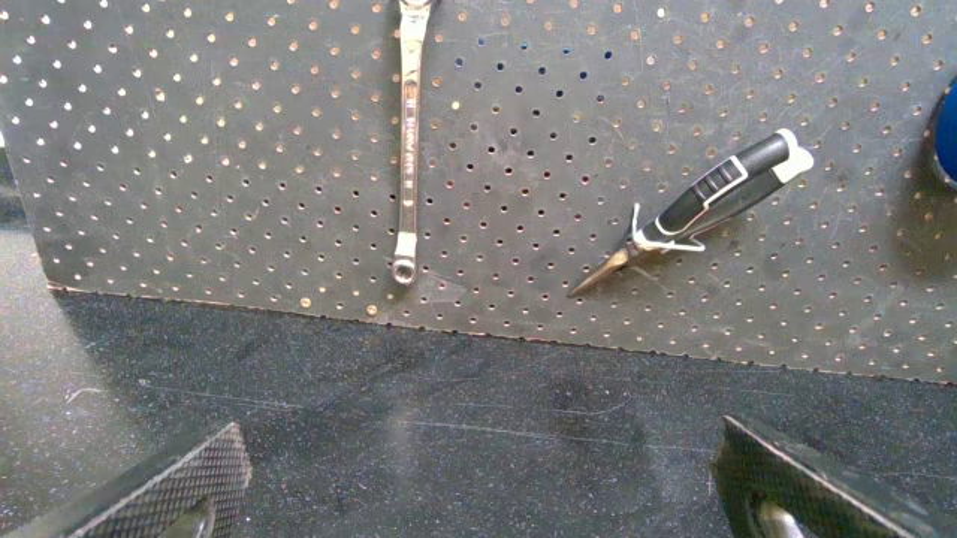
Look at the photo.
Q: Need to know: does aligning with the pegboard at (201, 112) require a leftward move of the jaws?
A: yes
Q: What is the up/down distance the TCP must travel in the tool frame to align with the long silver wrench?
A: Looks like 74 mm up.
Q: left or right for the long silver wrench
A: left
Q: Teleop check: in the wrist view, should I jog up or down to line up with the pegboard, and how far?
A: Jog 25 mm up.
